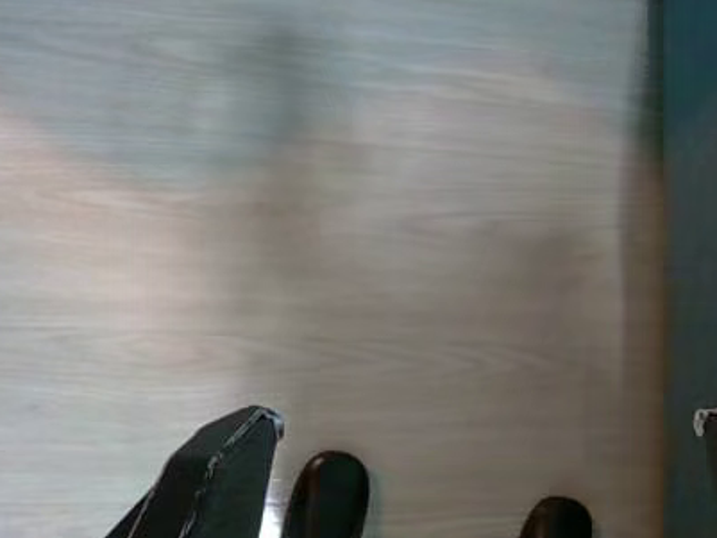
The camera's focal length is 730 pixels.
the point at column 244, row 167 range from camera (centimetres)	72
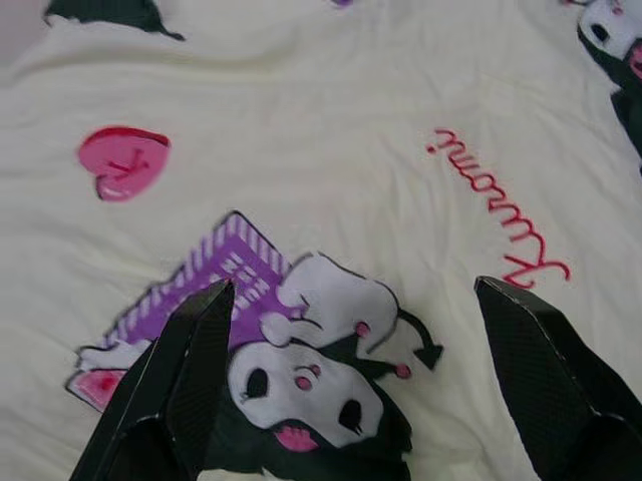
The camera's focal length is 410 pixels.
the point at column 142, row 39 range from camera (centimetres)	35
